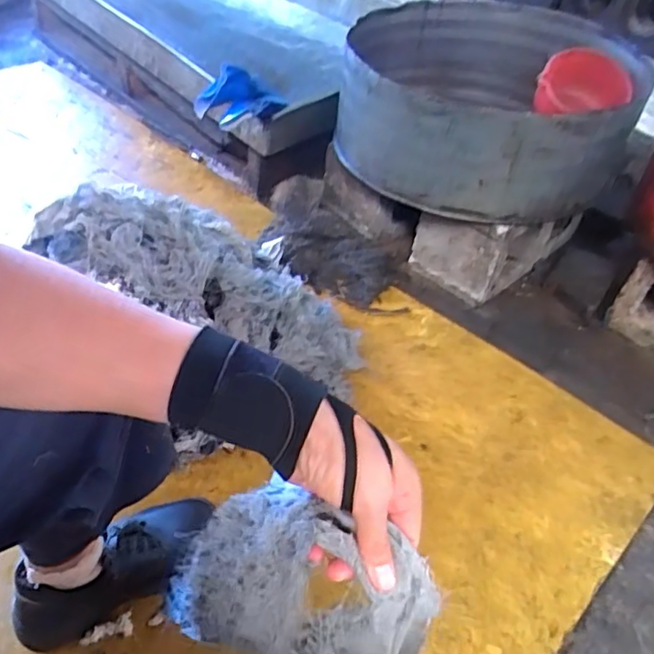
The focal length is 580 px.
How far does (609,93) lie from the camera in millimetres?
1159

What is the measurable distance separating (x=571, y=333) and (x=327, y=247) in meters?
0.499

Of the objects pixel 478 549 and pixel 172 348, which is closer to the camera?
pixel 172 348

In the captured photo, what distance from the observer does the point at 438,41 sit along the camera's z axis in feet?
4.405

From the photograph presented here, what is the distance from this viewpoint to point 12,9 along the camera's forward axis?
7.013 feet

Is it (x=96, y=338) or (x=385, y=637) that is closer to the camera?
(x=96, y=338)

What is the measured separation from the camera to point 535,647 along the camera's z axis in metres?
0.703

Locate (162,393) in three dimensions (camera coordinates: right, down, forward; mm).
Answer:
(-94, 38, 326)

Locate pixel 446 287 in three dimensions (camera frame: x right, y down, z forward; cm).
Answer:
(23.5, -7.6, 117.2)

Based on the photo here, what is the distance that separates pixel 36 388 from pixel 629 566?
808mm

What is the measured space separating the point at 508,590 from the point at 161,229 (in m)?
0.687

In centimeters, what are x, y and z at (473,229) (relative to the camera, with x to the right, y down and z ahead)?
(26.4, -17.4, 108.4)

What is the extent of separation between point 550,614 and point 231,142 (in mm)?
1139

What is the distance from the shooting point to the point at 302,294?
3.059 ft

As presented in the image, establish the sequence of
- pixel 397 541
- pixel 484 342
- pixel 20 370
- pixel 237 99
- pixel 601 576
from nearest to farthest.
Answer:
pixel 20 370 → pixel 397 541 → pixel 601 576 → pixel 484 342 → pixel 237 99

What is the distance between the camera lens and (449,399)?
3.213 ft

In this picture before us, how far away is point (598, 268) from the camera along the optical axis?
1152 millimetres

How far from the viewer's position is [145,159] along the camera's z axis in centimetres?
144.9

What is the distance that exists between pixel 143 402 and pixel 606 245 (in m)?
1.198

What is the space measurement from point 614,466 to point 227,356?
2.604 feet

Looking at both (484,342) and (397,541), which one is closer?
(397,541)

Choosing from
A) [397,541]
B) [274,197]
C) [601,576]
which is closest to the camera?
[397,541]

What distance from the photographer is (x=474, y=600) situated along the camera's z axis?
0.744 m
